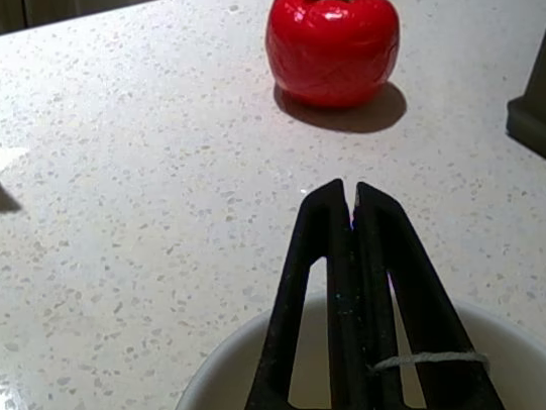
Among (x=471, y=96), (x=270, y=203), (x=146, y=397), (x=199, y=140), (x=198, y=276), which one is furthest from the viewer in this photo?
(x=471, y=96)

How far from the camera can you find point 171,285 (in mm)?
281

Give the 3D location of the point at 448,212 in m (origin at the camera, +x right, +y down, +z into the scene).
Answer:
(0.088, 0.004, 0.327)

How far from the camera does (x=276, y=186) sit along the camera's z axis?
1.108ft

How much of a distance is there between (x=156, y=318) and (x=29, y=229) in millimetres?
81

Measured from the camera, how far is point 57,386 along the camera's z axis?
24.1cm

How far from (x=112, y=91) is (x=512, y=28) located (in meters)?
0.294

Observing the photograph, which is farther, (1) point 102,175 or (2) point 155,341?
(1) point 102,175

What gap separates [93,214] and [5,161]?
0.065 meters

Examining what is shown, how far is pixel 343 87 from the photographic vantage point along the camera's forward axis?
0.367 metres

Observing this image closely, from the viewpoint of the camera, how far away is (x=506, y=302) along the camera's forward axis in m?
0.283

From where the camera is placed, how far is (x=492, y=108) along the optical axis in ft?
1.330

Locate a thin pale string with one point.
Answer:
(429, 357)

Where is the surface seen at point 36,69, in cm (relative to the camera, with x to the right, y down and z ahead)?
(-14.5, -8.3, 41.3)

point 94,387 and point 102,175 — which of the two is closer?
point 94,387

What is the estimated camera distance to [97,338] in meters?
0.258

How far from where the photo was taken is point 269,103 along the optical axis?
0.396m

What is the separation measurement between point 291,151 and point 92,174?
104 millimetres
